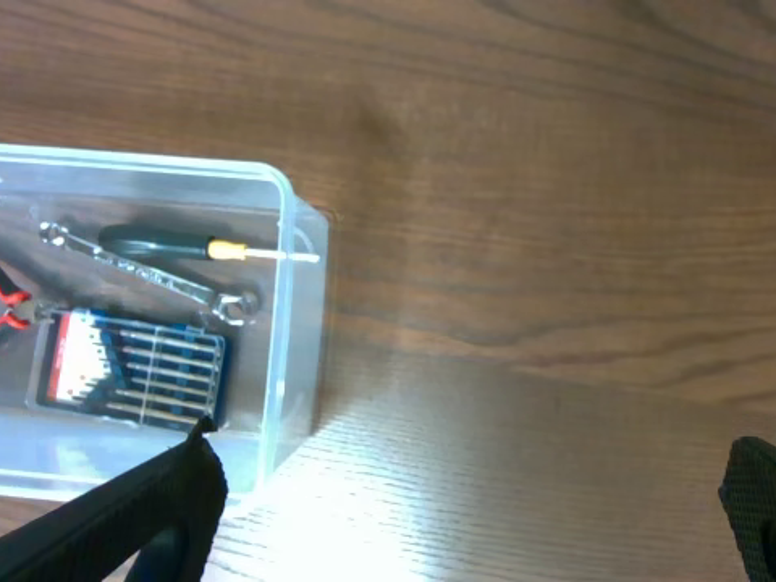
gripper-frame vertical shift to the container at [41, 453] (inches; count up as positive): -7
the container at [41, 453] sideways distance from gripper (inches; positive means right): -12
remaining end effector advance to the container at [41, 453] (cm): 21
